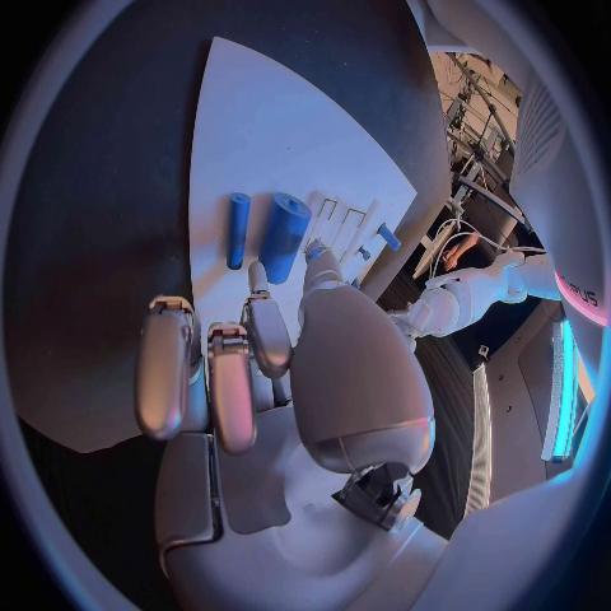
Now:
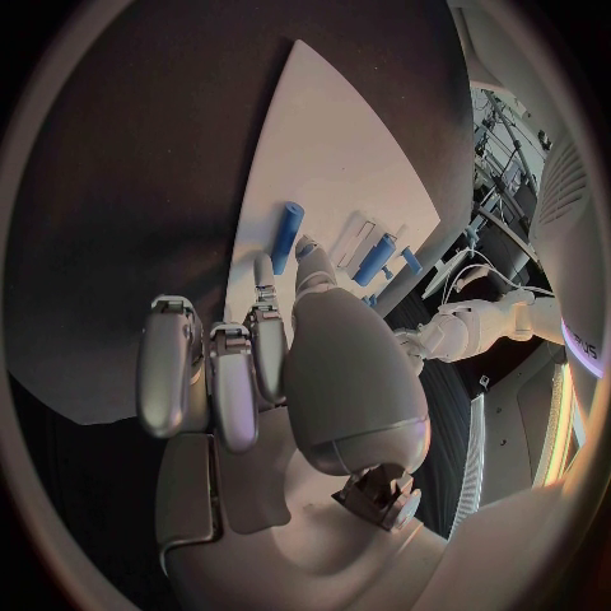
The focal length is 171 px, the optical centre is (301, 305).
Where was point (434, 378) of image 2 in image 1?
[432, 354]
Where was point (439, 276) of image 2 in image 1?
[428, 254]
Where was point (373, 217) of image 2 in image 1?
[335, 195]
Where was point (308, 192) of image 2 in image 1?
[255, 180]
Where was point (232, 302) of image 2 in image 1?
[200, 304]
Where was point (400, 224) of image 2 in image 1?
[370, 200]
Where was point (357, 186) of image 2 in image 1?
[309, 165]
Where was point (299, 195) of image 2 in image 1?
[245, 185]
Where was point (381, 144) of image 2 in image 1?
[328, 117]
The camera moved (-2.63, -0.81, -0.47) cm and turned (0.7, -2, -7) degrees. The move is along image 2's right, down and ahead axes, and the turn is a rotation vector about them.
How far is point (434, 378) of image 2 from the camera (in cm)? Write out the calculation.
In image 1: (432, 354)
Lens distortion: too large to triangulate
Depth ≈ 155.1 cm
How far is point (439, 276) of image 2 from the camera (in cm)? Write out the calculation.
In image 1: (428, 254)
Lens distortion: too large to triangulate
Depth ≈ 138.1 cm
